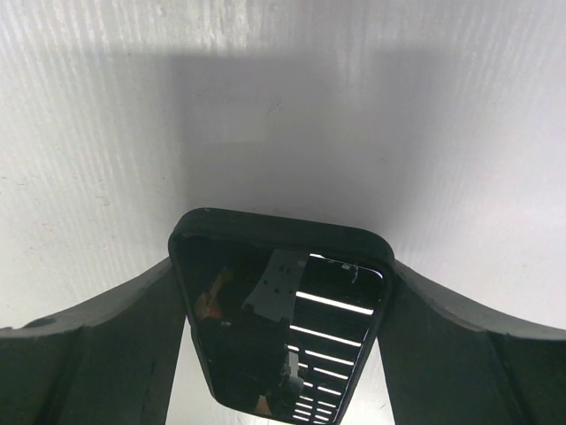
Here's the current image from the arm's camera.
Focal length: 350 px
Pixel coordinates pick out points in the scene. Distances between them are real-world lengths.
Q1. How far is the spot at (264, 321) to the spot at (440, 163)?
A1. ~3.6 inches

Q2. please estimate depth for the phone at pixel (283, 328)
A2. It's roughly 5.5 inches from the lens.

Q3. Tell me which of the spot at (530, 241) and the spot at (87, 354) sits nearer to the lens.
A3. the spot at (87, 354)

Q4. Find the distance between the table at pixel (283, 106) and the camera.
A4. 4.6 inches from the camera.

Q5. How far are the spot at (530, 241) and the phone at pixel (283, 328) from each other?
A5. Roughly 4.3 inches.

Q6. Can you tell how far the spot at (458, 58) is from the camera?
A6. 4.2 inches.

